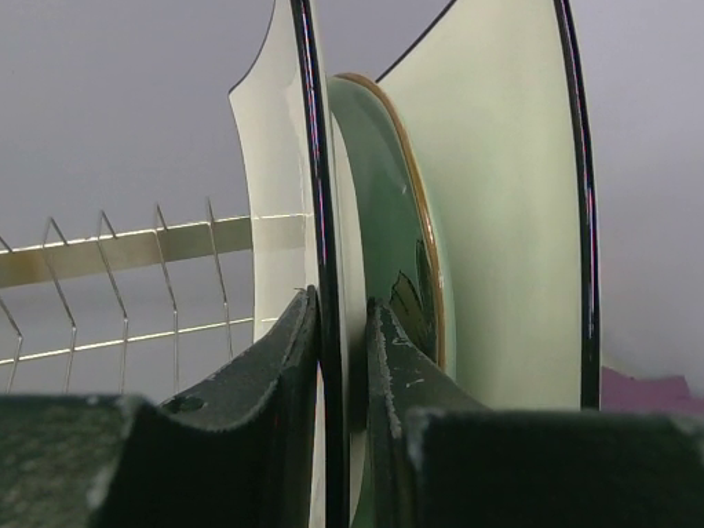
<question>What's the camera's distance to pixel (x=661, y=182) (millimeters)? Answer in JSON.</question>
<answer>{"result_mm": 584}</answer>
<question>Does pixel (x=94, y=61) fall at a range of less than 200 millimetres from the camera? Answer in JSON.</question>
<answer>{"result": false}</answer>
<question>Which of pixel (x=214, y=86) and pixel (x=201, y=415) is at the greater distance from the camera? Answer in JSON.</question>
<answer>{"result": "pixel (x=214, y=86)"}</answer>
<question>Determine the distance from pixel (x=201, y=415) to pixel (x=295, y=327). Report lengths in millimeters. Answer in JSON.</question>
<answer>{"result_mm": 47}</answer>
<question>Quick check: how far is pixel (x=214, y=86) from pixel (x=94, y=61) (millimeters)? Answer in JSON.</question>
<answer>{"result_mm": 96}</answer>
